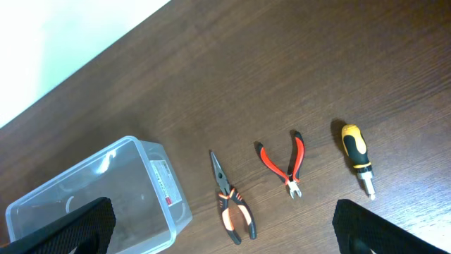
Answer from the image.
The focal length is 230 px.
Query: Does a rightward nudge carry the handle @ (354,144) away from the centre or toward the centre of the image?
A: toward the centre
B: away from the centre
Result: B
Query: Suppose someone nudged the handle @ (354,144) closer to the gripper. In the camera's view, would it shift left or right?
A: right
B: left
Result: B
